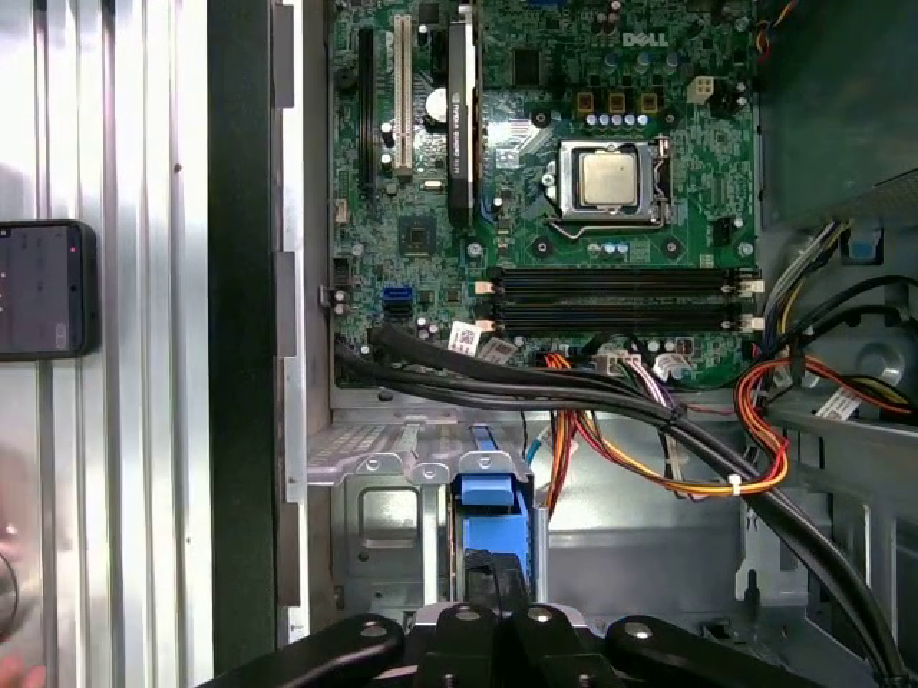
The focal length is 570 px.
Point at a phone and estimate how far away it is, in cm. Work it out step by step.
Location: (43, 287)
Opposite edges: (50, 220), (50, 359)
Size in the image = 359 - 220 = 139 px
Actual size: about 8.0 cm
Distance from the camera = focal length * actual size / size in the image = 570 * 8.0 / 139 = 32.8 cm
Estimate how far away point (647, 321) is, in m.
0.32
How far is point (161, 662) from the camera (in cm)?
33.8
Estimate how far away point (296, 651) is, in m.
0.09
